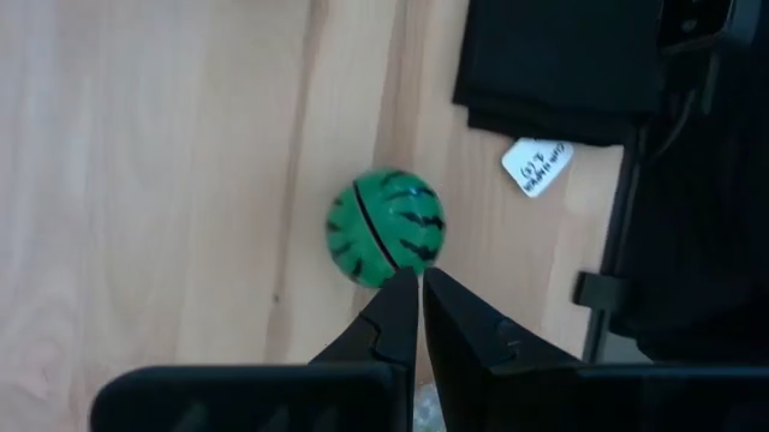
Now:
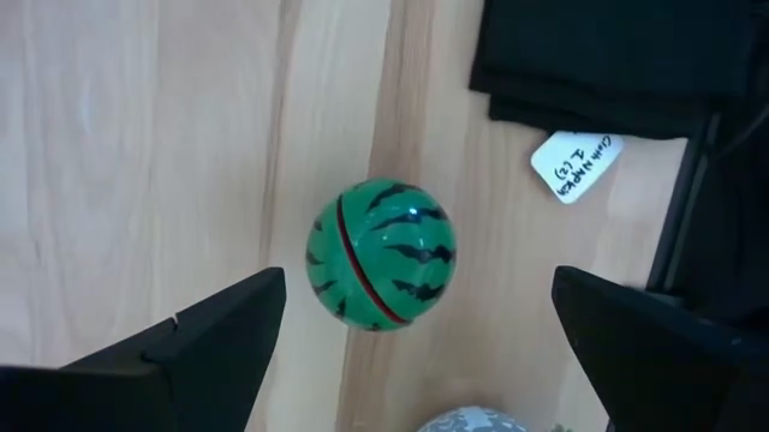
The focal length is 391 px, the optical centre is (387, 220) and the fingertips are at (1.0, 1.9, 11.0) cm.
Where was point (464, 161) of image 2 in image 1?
[448, 160]
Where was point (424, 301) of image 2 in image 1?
[424, 260]
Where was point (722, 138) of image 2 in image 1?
[650, 148]
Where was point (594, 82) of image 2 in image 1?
[548, 99]
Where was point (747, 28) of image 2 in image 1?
[657, 63]
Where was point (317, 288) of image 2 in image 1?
[336, 252]
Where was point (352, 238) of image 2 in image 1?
[368, 207]
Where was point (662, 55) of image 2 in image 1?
[597, 81]
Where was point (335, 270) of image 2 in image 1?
[352, 234]
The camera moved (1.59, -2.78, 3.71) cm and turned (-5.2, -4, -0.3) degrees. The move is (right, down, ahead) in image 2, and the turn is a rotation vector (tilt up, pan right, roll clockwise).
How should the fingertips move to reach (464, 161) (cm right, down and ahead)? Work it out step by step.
Match in image 1: (448, 160)
Lens distortion: small
Without the rotation = (448, 160) rotated by (5.2, 4, 0.3) degrees = (478, 122)
Shift in y = 122 - 161 = -39 px
Pixels from centre = 122 - 220 = -98 px
Depth = (focal length * move down - pixels from centre * move ahead) / shift = (391 * (-2.78) - (-98) * 3.71) / (-39) = (-1086.98 - (-363.58)) / (-39) = -723.4 / (-39) = 18.5 cm
Right of the camera = (x - centre x) * depth / focal length = (464 - 387) * 18.5 / 391 = 3.6 cm
Down from the camera = (y - centre y) * depth / focal length = (161 - 220) * 18.5 / 391 = -2.8 cm
From the fingertips = (right, down, depth) - fingertips = (3.6, -2.8, 18.5) - (1.0, 1.9, 11.0) = (2.6, -4.7, 7.5) cm
Between the fingers? no
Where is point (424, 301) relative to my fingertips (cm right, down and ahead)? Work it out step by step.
Match in image 1: (424, 260)
Lens distortion: small
Without the rotation = (424, 260) rotated by (5.2, 4, 0.3) degrees = (451, 225)
Shift in y = 225 - 301 = -76 px
Pixels from centre = 225 - 220 = 5 px
Depth = (focal length * move down - pixels from centre * move ahead) / shift = (391 * (-2.78) - 5 * 3.71) / (-76) = (-1086.98 - 18.55) / (-76) = -1105.53 / (-76) = 14.5 cm
Right of the camera = (x - centre x) * depth / focal length = (424 - 387) * 14.5 / 391 = 1.4 cm
Down from the camera = (y - centre y) * depth / focal length = (301 - 220) * 14.5 / 391 = 3.0 cm
From the fingertips = (right, down, depth) - fingertips = (1.4, 3.0, 14.5) - (1.0, 1.9, 11.0) = (0.4, 1.1, 3.5) cm
Between the fingers? no
